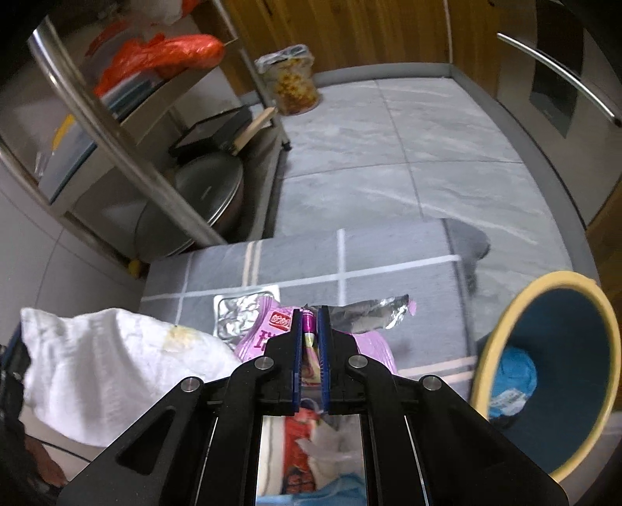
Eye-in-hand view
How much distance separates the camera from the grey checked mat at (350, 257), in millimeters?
286

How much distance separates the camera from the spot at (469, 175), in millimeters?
561

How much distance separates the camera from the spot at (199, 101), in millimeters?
816

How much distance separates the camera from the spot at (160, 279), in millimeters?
369

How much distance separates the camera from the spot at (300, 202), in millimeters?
678

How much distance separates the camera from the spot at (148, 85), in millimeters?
237

